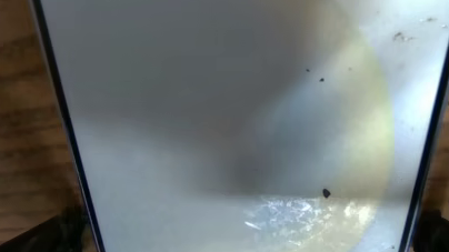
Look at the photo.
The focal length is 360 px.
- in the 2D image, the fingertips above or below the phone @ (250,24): below
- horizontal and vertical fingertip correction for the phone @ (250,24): right: 1 millimeter / up: 57 millimeters
